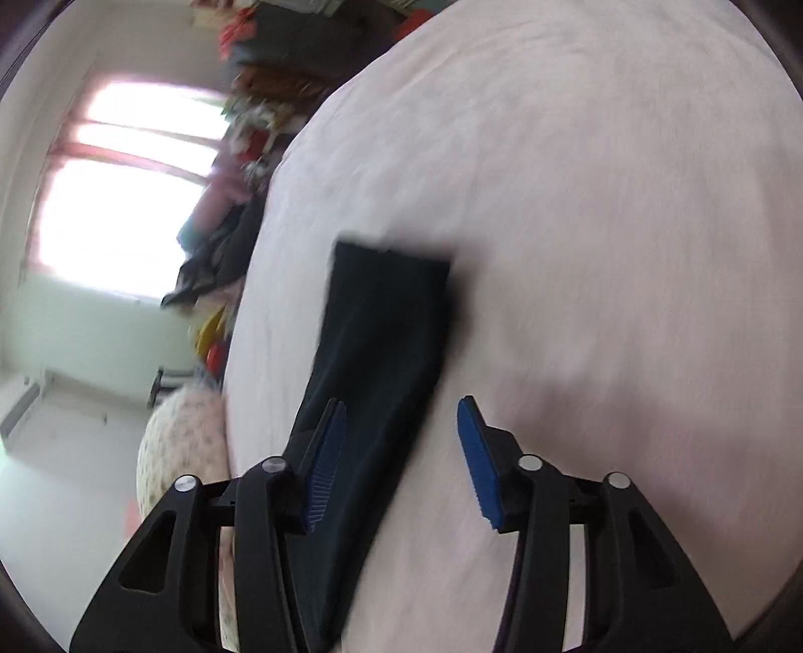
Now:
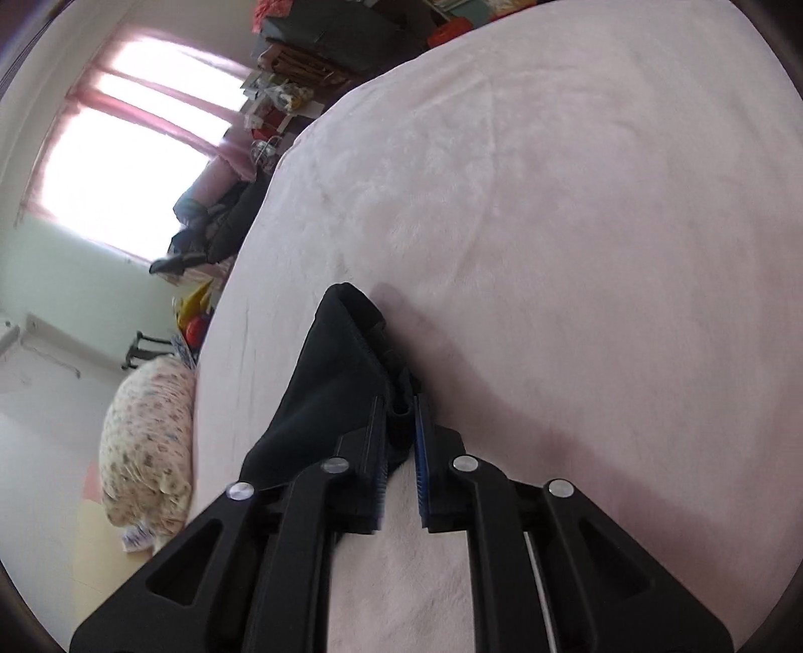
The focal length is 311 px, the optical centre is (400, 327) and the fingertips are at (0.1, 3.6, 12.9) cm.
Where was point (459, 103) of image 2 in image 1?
[438, 76]
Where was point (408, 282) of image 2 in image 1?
[423, 228]
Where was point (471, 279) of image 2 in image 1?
[479, 208]
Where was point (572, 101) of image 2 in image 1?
[534, 47]
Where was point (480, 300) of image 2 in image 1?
[492, 223]
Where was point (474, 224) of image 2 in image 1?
[470, 165]
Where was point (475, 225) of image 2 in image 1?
[471, 166]
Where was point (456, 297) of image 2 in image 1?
[470, 227]
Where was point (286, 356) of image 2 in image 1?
[310, 342]
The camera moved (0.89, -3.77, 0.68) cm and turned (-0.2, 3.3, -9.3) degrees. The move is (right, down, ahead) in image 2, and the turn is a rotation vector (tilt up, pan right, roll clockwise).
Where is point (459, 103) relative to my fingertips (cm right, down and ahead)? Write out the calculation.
In image 1: (438, 76)
Lens distortion: too large to triangulate
Estimated depth: about 23.0 cm
Right of the camera: about 5.5 cm
Down from the camera: about -20.8 cm
From the fingertips = (right, down, depth) - fingertips = (5.5, -20.8, 23.0) - (0.1, 3.6, 12.9) = (5.4, -24.4, 10.1) cm
Would closing now pinch that exact spot? no
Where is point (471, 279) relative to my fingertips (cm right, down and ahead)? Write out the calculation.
In image 1: (479, 208)
Lens distortion: too large to triangulate
Estimated depth: about 16.3 cm
Right of the camera = (x - centre x) * depth / focal length = (471 - 400) * 16.3 / 311 = 3.7 cm
Down from the camera = (y - centre y) * depth / focal length = (279 - 327) * 16.3 / 311 = -2.5 cm
From the fingertips = (right, down, depth) - fingertips = (3.7, -2.5, 16.3) - (0.1, 3.6, 12.9) = (3.6, -6.1, 3.4) cm
Would closing now pinch that exact spot? no
